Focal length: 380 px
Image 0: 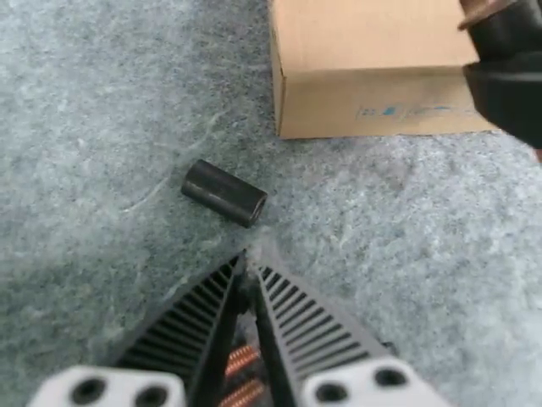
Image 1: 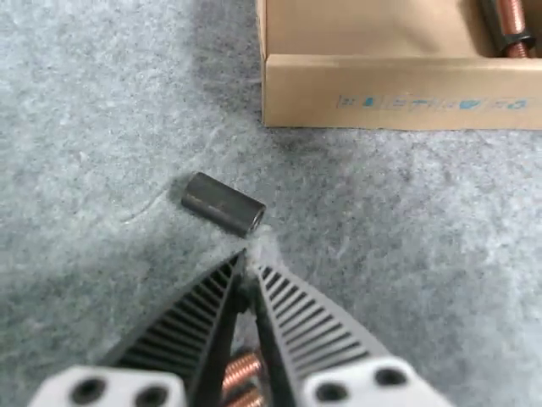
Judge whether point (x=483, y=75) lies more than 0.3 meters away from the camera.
no
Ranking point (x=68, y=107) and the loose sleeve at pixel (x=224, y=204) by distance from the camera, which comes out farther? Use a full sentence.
Between the loose sleeve at pixel (x=224, y=204) and point (x=68, y=107), the one that lies farther from the camera is point (x=68, y=107).
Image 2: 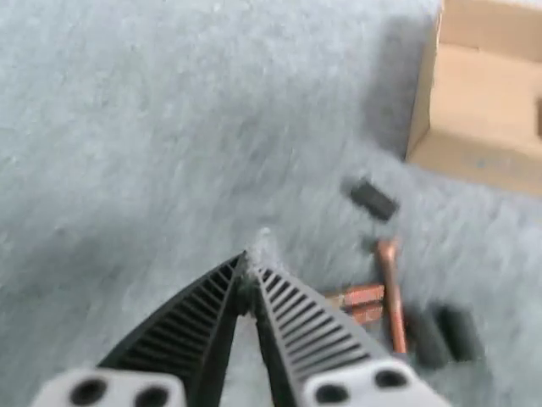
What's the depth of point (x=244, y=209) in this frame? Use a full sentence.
Along the camera's viewing axis, point (x=244, y=209) is 0.273 meters out.
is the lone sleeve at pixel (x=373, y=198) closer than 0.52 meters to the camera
yes
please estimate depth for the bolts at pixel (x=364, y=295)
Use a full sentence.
The bolts at pixel (x=364, y=295) have a depth from the camera of 0.241 meters.
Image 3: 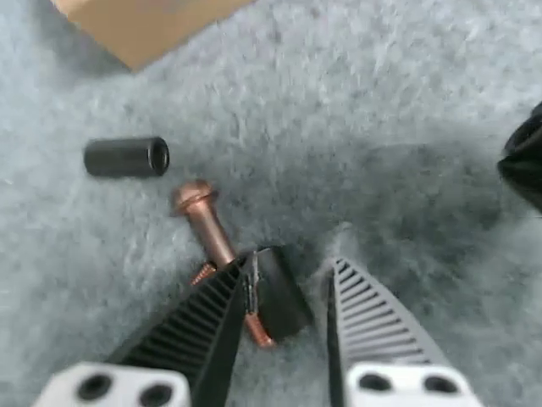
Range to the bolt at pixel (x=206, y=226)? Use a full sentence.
The distance from the camera to the bolt at pixel (x=206, y=226) is 0.161 meters.
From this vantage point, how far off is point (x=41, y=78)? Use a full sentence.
Point (x=41, y=78) lies at roughly 0.201 meters from the camera.
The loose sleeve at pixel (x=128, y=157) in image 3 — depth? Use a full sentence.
The distance from the camera to the loose sleeve at pixel (x=128, y=157) in image 3 is 0.167 meters.
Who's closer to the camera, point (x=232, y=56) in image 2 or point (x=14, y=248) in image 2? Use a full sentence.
Between point (x=232, y=56) in image 2 and point (x=14, y=248) in image 2, the one more in the foreground is point (x=14, y=248) in image 2.
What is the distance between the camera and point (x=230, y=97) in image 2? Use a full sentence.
In camera coordinates, point (x=230, y=97) in image 2 has a depth of 0.316 meters.
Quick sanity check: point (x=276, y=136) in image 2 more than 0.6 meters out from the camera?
no
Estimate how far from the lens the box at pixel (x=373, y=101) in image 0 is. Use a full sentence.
In camera coordinates, the box at pixel (x=373, y=101) in image 0 has a depth of 0.155 meters.
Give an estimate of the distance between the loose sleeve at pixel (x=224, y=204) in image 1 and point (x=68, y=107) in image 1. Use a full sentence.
The distance separating the loose sleeve at pixel (x=224, y=204) in image 1 and point (x=68, y=107) in image 1 is roughly 0.097 meters.
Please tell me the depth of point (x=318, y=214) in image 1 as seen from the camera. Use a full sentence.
The camera's distance to point (x=318, y=214) in image 1 comes out to 0.176 meters.
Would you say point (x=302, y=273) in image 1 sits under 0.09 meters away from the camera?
no
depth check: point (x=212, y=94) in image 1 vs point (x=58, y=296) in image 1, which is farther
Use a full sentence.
For point (x=212, y=94) in image 1 versus point (x=58, y=296) in image 1, the deeper object is point (x=212, y=94) in image 1.
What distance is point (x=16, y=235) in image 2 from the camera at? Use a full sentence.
The distance between the lens and point (x=16, y=235) in image 2 is 0.265 meters.
